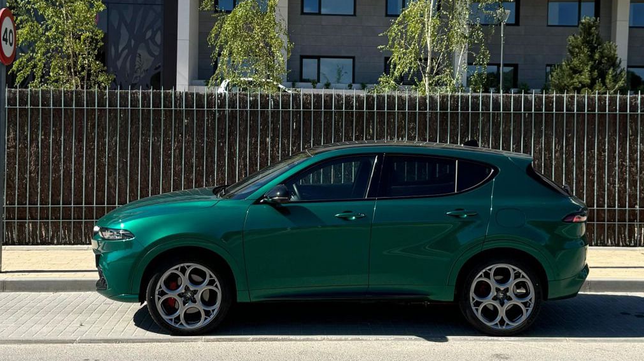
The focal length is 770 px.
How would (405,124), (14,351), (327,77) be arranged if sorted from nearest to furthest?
(14,351) → (405,124) → (327,77)

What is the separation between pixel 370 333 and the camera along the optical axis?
268 inches

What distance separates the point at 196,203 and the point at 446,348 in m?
2.43

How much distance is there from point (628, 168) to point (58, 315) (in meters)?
8.02

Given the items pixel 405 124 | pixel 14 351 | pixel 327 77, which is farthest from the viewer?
pixel 327 77

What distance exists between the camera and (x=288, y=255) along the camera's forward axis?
6.47m

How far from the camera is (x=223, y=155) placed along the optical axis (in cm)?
1102

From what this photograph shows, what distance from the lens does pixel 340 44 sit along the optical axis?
27.7 metres

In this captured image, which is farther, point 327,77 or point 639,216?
point 327,77

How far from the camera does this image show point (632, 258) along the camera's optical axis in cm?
1012

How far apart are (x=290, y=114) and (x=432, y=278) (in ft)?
16.3

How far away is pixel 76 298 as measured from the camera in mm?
8164

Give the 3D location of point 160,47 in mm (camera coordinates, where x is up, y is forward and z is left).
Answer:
(4404, 25591, 5353)

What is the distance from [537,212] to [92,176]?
673 cm

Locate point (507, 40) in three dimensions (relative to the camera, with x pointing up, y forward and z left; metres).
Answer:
(5.15, 28.25, -6.84)

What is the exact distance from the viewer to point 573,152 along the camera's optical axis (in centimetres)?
1110

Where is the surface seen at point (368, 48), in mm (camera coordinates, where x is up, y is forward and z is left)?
(4764, 27710, -1688)

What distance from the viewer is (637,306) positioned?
798 centimetres

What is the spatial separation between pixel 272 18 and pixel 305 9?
45.2 ft

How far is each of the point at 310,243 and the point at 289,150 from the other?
15.3 feet

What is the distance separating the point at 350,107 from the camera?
433 inches

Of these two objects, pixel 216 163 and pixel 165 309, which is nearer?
pixel 165 309

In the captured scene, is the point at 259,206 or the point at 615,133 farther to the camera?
the point at 615,133
